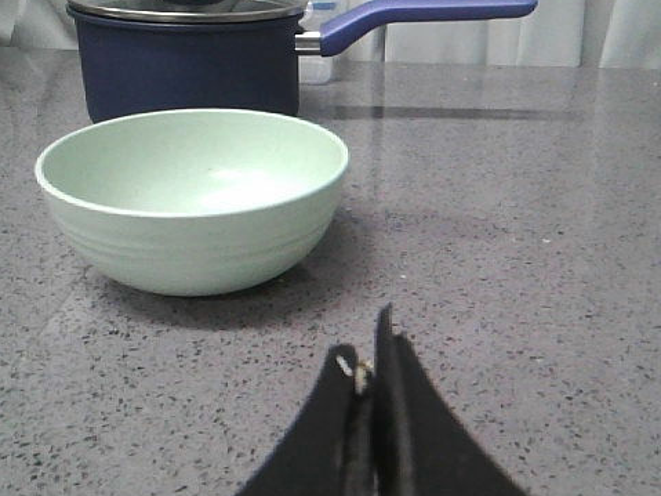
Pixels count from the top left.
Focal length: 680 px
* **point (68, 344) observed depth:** 27.3 cm.
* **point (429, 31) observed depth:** 72.7 cm.
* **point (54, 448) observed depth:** 22.5 cm.
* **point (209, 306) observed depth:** 29.9 cm.
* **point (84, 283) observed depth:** 31.5 cm.
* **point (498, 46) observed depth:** 73.1 cm.
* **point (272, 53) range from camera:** 46.5 cm.
